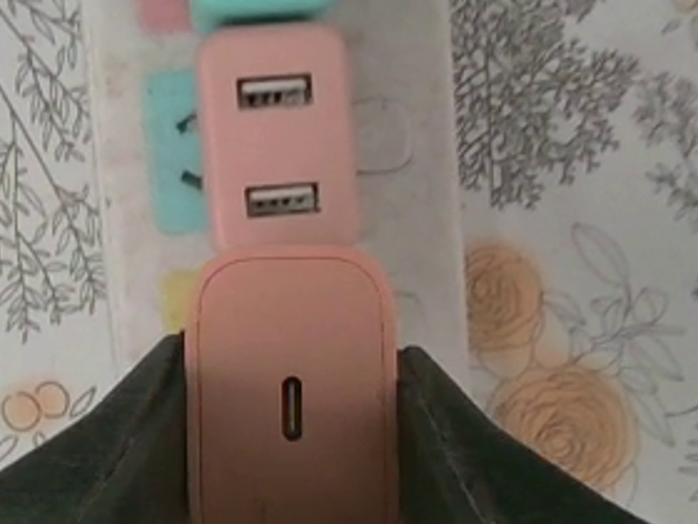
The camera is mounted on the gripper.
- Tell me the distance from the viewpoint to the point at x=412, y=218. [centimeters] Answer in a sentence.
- Along the camera's viewing axis, the point at x=412, y=218 is 21.4 centimeters out.
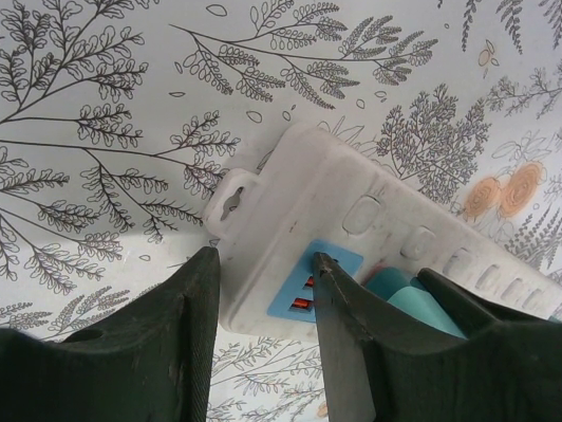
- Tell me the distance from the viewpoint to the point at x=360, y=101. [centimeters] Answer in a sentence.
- Along the camera's viewing axis, the point at x=360, y=101 is 16.7 centimeters out.
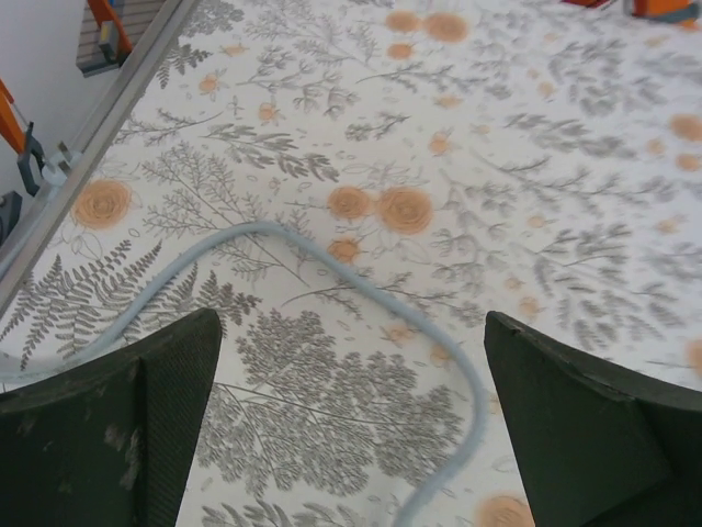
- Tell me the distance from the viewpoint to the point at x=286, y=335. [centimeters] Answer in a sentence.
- Along the camera's viewing axis, the point at x=286, y=335 is 27.3 centimeters out.
